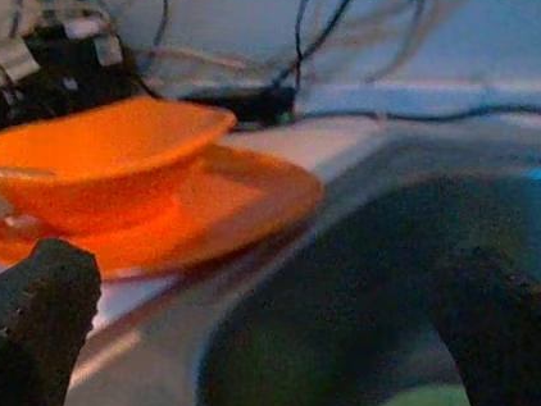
- Of the surface at 171,5 and the surface at 130,177, which one is farther from the camera? Answer in a sentence.
- It's the surface at 171,5.
- Say the depth of the surface at 145,5. Tell me briefly.
- Roughly 66.9 cm from the viewpoint.
- How far is the surface at 351,76 from where the picture was taken? Tell me briefly.
- Roughly 54.2 cm.
- camera to the surface at 321,59 distance pls
Tell me briefly.
- Somewhere near 54.4 cm.
- Can you tell how far the surface at 358,246 is from the camera? Tell me briefly.
- Somewhere near 36.0 cm.
- Depth of the surface at 233,270 from the viewer? Answer in a sentence.
- It's about 28.7 cm away.
